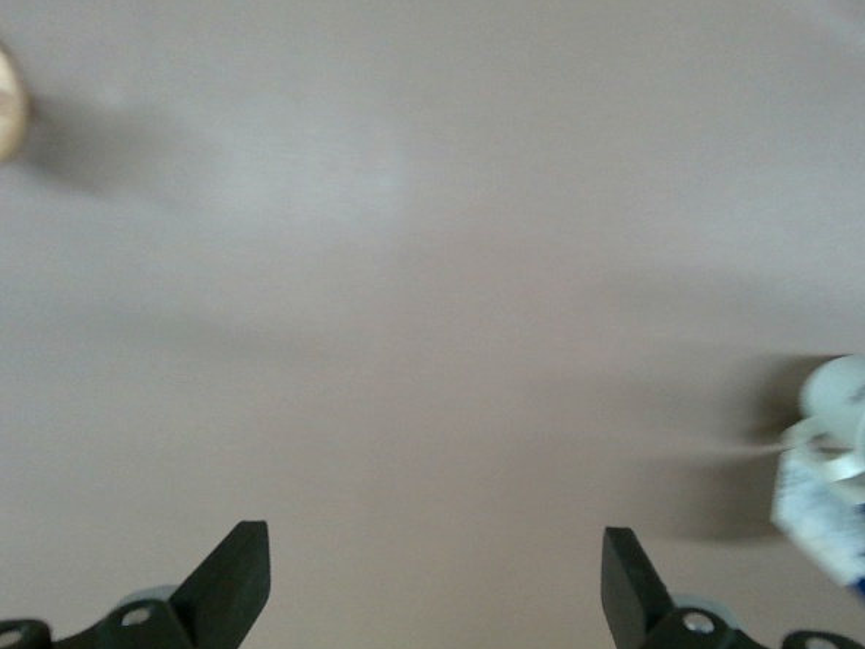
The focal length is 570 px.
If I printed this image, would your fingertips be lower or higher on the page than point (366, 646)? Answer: higher
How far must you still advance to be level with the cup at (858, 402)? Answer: around 262 millimeters
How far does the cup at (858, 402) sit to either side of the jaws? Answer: 303 millimeters to the right
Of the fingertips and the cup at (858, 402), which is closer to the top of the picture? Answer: the cup at (858, 402)
